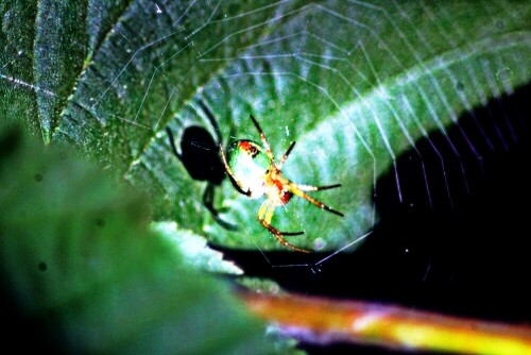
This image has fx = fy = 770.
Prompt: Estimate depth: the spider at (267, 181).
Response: 59 mm

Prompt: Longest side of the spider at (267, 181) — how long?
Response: 10 mm

